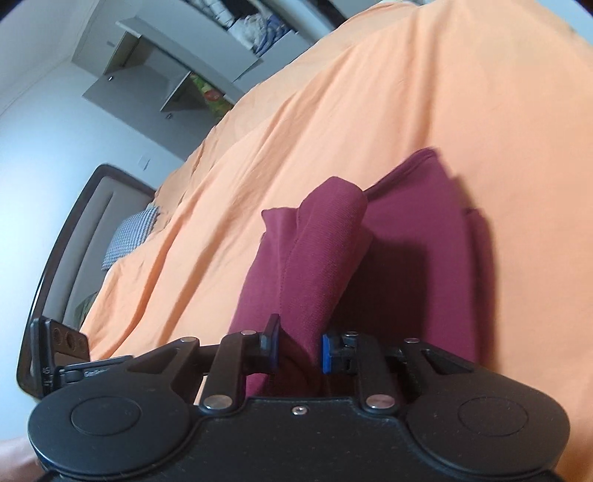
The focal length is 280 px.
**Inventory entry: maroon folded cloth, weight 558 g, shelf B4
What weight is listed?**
558 g

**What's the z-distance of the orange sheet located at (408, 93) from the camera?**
0.30 metres

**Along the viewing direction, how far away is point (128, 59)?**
2.15 metres

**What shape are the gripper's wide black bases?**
Rounded, like discs

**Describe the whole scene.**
A black gripper pinches a folded maroon cloth lying on a bed with an orange sheet. A headboard and a blue checked pillow are at the left, with another black device near the left edge. Grey cabinets, one holding clothes, stand in the background, and the view is tilted.

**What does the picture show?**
A black gripper is holding up part of a maroon cloth on an orange-covered bed.

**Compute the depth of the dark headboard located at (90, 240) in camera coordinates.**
1.54 metres

